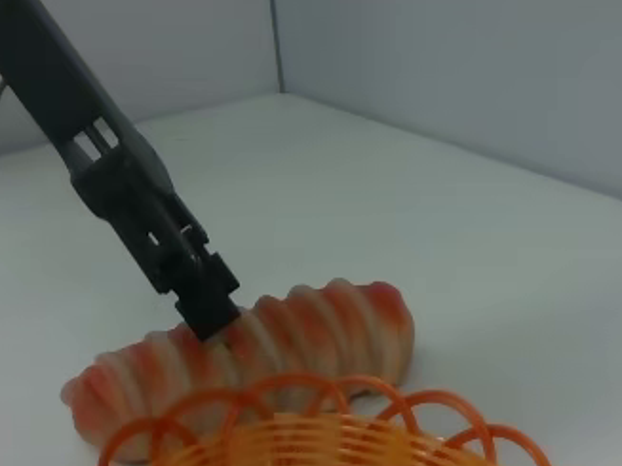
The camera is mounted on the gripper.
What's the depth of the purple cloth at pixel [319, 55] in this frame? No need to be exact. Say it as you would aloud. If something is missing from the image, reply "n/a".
n/a
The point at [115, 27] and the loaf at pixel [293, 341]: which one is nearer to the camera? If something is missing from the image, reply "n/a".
The loaf at pixel [293, 341].
